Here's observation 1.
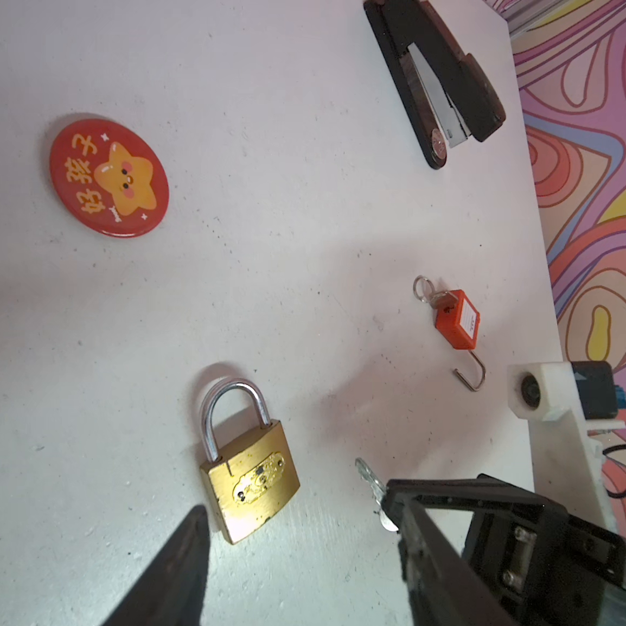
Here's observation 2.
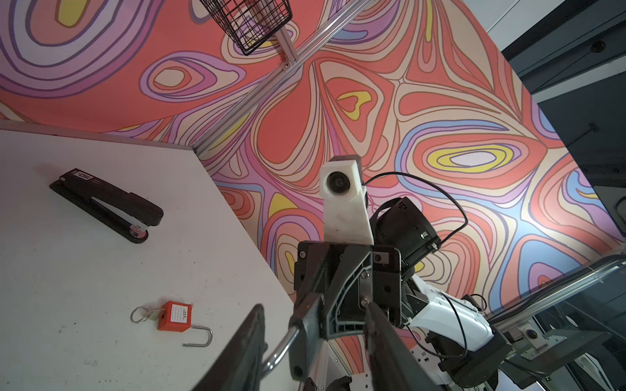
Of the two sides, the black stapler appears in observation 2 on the left.
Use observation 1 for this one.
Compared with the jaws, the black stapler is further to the right in the image.
